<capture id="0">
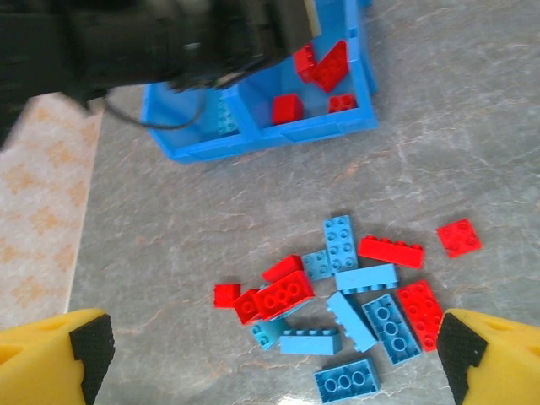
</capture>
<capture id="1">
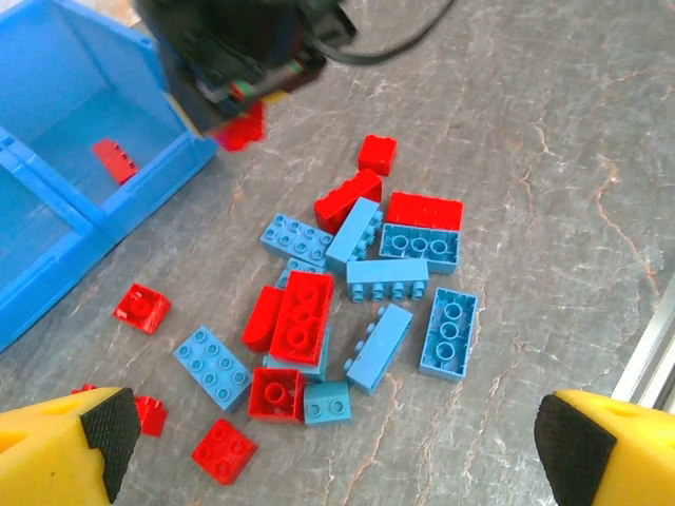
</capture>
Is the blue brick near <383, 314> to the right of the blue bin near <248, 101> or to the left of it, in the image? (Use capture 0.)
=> right
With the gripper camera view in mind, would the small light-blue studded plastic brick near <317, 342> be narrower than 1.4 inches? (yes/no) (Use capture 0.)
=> yes
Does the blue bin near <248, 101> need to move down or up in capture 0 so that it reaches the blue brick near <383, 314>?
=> down
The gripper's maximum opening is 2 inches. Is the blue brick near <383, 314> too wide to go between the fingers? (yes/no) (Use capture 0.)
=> no
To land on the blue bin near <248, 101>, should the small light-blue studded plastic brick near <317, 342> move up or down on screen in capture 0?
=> up
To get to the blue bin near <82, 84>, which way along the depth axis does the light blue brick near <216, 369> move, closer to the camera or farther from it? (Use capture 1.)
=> farther
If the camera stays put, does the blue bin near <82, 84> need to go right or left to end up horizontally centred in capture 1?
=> right
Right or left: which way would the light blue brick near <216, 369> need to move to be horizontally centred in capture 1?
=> right
